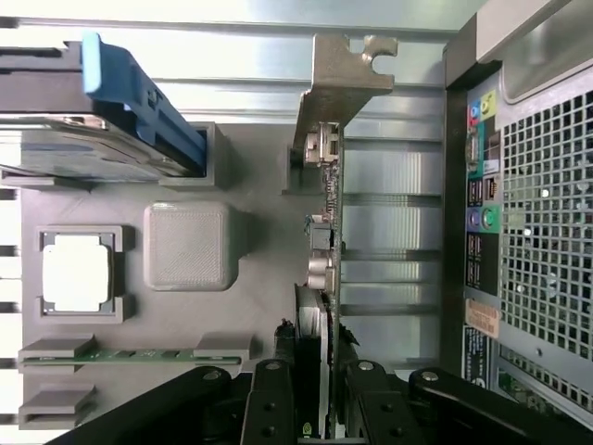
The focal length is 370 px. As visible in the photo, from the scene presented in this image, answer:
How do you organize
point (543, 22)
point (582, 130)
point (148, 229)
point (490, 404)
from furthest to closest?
point (543, 22) > point (582, 130) > point (148, 229) > point (490, 404)

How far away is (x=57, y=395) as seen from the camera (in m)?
0.24

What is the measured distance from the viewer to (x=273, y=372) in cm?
10.1

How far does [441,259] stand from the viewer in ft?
0.82

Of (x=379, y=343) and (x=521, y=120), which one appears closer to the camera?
(x=521, y=120)

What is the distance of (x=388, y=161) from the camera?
264mm

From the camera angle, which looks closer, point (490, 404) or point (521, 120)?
point (490, 404)

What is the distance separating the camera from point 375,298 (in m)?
0.27

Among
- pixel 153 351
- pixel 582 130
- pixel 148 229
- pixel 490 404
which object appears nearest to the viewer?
pixel 490 404

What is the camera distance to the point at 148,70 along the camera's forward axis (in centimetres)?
25.7

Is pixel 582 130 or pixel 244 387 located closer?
pixel 244 387

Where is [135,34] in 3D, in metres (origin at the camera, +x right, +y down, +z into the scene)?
(-0.114, -0.137, 0.257)

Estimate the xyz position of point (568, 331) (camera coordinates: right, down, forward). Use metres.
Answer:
(0.120, 0.046, 0.158)

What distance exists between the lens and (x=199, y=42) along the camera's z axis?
0.26 meters

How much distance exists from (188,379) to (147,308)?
172 millimetres

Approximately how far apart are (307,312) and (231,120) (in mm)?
171

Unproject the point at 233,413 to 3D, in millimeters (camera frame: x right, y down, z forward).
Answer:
(-16, 49, 96)

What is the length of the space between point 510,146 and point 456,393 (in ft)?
0.52

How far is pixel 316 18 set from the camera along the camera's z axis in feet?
0.85

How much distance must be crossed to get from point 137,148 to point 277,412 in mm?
110

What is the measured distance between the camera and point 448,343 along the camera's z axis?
25.0 cm

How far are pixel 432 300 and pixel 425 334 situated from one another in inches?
0.98

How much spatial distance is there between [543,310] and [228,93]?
23.2cm
